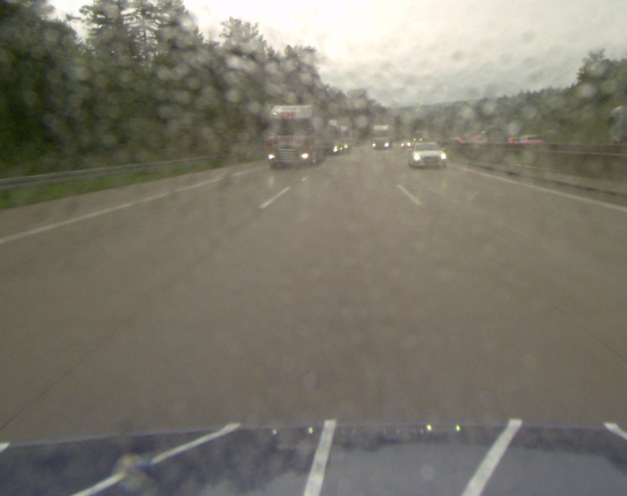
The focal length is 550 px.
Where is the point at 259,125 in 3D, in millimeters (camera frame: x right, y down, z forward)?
(-7199, -16264, 70773)

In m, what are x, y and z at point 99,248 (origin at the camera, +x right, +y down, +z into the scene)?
(-3.55, -0.07, 9.34)

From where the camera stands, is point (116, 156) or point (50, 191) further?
point (116, 156)

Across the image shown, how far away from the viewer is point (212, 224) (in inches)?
459

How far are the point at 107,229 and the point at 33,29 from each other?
1654 centimetres

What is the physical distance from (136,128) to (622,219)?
109 feet

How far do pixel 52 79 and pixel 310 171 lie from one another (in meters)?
13.3

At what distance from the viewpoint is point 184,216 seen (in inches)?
514

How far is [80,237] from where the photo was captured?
34.5 ft

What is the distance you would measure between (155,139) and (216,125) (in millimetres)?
16420

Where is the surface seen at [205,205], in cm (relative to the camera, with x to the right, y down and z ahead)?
(-294, -124, 1508)

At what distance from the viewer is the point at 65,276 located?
7.56 m

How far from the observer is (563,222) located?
408 inches

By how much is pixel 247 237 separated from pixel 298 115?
23.2 metres

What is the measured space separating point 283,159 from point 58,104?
12302 millimetres

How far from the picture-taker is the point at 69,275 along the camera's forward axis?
24.7ft

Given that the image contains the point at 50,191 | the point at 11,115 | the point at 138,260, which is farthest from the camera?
the point at 11,115

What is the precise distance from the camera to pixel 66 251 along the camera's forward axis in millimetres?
9248

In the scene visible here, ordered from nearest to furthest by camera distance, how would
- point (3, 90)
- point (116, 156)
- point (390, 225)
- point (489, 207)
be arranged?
point (390, 225) → point (489, 207) → point (3, 90) → point (116, 156)

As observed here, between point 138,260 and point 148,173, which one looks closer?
point 138,260

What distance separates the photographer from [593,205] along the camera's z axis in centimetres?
1270

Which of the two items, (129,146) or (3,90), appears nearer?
(3,90)

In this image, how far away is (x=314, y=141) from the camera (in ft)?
112
